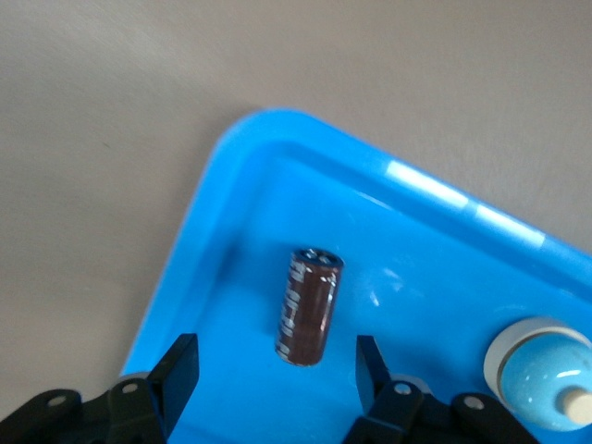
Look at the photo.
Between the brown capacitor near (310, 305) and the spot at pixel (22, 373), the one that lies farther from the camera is the spot at pixel (22, 373).
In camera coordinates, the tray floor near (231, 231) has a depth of 0.21 m.
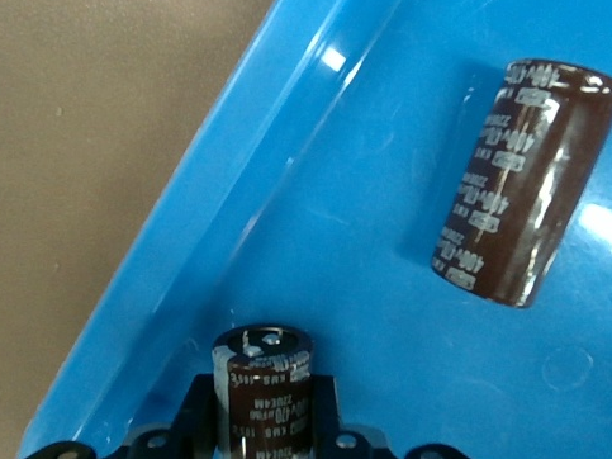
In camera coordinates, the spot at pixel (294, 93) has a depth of 0.12 m.
